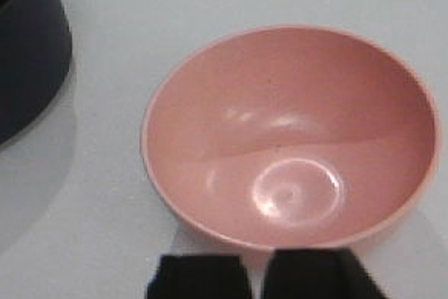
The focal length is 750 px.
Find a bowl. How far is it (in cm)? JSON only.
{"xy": [290, 137], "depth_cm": 40.6}
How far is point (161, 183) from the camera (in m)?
0.338
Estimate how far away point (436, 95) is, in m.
0.431
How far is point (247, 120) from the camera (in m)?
0.404
